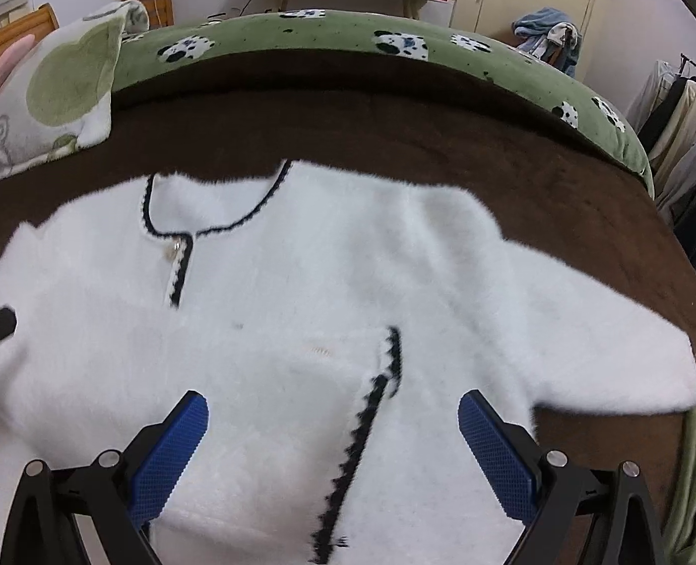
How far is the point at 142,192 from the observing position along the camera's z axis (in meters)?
0.273

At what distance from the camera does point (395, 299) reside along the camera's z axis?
0.220 metres

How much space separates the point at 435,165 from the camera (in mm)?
370

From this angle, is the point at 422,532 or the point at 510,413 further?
the point at 510,413

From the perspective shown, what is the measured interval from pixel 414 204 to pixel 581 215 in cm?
31.7

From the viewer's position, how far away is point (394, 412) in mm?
172

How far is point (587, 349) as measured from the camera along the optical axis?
220mm

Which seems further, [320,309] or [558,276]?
[558,276]

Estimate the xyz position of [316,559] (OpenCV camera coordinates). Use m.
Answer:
(-0.014, 0.145, 0.115)

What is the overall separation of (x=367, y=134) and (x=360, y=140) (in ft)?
0.074

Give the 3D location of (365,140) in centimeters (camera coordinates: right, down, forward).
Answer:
(2.5, -19.1, 38.6)

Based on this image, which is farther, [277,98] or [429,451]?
[277,98]

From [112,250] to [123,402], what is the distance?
15.2 centimetres

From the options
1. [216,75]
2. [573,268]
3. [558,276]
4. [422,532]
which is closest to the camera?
[422,532]

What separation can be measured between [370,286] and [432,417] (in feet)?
0.334

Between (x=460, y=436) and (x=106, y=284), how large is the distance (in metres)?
0.293

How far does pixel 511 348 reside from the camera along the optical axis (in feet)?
0.658

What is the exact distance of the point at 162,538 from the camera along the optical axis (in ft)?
0.345

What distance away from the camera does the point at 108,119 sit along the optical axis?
0.384m

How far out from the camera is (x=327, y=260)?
239 millimetres

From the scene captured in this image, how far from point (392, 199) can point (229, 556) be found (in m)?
0.300

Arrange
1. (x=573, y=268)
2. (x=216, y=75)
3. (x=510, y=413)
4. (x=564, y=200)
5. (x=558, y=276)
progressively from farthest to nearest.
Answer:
(x=216, y=75), (x=564, y=200), (x=573, y=268), (x=558, y=276), (x=510, y=413)

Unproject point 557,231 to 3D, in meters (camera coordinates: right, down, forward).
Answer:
(0.269, -0.071, 0.331)
